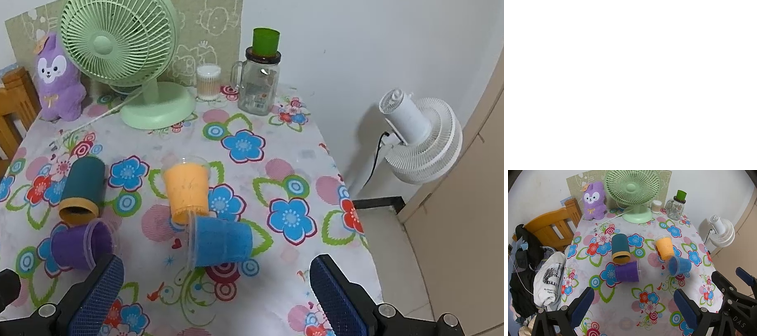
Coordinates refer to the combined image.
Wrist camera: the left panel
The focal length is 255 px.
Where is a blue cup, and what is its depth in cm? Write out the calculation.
Location: (221, 241)
Opposite edges: (222, 218), (222, 264)
Span in pixels = 264 - 218 = 46 px
True span ~ 5.7 cm
Depth = focal length * true span / span in pixels = 255 * 5.7 / 46 = 31.6 cm
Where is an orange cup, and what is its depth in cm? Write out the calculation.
Location: (186, 191)
Opposite edges: (166, 194), (207, 186)
Span in pixels = sqrt((207 - 166)**2 + (194 - 186)**2) = 42 px
True span ~ 5.9 cm
Depth = focal length * true span / span in pixels = 255 * 5.9 / 42 = 35.8 cm
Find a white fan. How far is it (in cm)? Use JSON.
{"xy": [420, 137], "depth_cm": 53.2}
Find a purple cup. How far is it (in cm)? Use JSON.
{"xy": [81, 245], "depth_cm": 27.8}
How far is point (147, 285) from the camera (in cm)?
31.9
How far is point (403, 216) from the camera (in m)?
1.153
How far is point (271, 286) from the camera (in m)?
0.320
